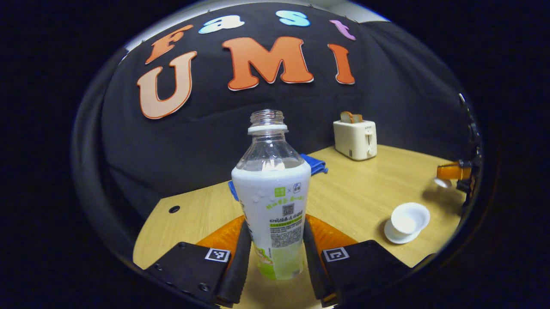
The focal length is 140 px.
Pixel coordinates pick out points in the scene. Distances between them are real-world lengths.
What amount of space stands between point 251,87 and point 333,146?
1.681 ft

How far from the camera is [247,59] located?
0.364 metres

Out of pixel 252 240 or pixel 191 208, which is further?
pixel 191 208

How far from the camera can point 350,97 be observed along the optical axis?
0.520 m

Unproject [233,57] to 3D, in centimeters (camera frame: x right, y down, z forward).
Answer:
(-14.6, -39.9, 34.7)

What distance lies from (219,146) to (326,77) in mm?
549

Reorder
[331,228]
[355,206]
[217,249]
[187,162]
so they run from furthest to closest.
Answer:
[187,162], [355,206], [331,228], [217,249]

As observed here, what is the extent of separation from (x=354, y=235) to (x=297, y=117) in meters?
0.497

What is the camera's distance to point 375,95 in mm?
452

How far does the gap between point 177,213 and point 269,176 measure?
0.472m

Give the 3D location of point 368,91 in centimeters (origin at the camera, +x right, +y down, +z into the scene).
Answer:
(43.5, -34.2, 45.2)

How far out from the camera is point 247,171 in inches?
3.24

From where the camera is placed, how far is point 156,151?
15.29 inches

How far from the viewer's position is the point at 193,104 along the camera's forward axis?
382 mm

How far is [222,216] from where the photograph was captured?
1.077ft

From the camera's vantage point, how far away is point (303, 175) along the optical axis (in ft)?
0.271

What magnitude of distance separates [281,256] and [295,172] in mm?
95

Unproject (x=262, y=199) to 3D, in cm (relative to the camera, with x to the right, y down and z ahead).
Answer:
(-0.7, 3.0, 8.0)

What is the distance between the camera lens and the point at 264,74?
0.409 metres

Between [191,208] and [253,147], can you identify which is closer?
[253,147]

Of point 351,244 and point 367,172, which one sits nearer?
point 351,244

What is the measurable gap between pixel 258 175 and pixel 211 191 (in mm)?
484

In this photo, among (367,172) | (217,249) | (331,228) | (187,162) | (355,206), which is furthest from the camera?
(187,162)
